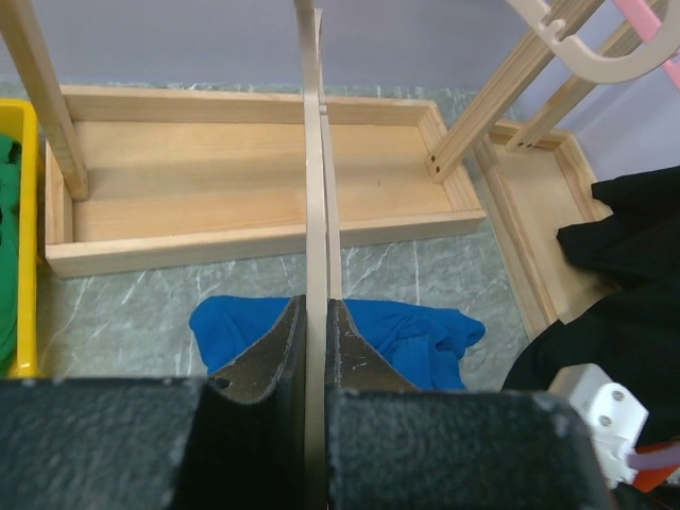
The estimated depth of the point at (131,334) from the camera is 45.4 cm.
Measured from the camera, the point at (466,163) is 75.0 cm away.
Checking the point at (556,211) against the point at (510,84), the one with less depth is the point at (510,84).
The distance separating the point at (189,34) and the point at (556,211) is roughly 67.7 cm.
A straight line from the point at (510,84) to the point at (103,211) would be 53.0 cm long.
